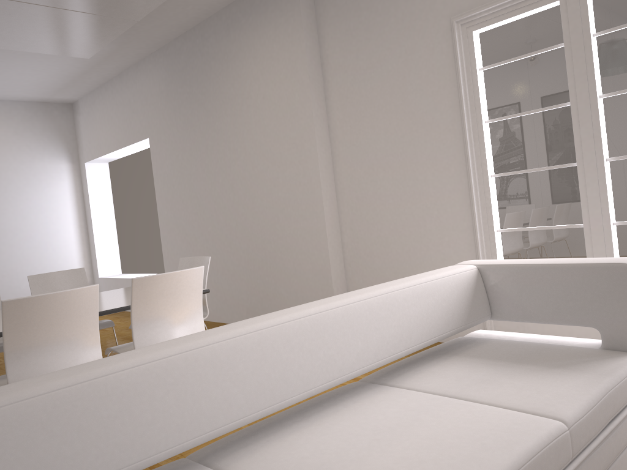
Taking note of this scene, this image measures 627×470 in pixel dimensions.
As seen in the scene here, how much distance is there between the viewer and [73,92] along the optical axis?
8.51m

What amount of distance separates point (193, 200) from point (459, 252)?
143 inches

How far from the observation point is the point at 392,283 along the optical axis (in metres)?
2.18

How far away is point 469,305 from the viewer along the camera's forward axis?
2360 millimetres

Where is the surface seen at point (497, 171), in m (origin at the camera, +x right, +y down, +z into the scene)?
(1.36, -0.39, 4.02)

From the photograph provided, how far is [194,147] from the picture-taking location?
657 centimetres

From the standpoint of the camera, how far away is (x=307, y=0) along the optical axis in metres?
5.09

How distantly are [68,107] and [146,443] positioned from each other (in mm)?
9051

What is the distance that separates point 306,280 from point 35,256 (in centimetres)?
550

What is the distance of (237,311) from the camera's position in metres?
6.24

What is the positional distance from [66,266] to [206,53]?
479cm

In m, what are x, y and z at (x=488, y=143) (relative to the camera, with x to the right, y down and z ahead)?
(1.31, -0.60, 4.05)

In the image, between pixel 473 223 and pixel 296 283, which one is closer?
pixel 473 223

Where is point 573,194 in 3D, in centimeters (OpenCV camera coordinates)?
(174, -19, 364)

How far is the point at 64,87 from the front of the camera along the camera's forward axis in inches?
324

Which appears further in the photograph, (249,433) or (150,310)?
(150,310)

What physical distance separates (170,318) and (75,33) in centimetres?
385

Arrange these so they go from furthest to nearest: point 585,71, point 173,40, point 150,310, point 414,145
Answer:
point 173,40
point 414,145
point 585,71
point 150,310

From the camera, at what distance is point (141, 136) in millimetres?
7520

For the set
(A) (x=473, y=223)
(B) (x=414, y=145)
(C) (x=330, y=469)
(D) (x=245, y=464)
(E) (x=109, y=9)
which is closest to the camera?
(C) (x=330, y=469)

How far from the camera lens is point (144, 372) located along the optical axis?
4.48 ft

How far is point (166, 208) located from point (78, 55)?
6.96 ft
